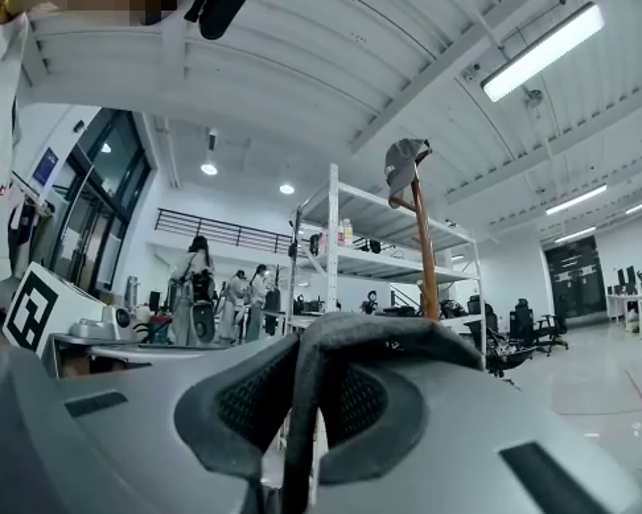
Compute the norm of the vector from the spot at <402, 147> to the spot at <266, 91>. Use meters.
~1.60 metres
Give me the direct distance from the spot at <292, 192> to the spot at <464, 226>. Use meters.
~4.57 metres
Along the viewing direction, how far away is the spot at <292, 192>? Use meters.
~5.59 metres
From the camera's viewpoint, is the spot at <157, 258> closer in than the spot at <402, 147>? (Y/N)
N
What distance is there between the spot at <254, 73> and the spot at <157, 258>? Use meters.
~7.18 metres
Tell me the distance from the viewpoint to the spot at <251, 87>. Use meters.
~1.37 metres
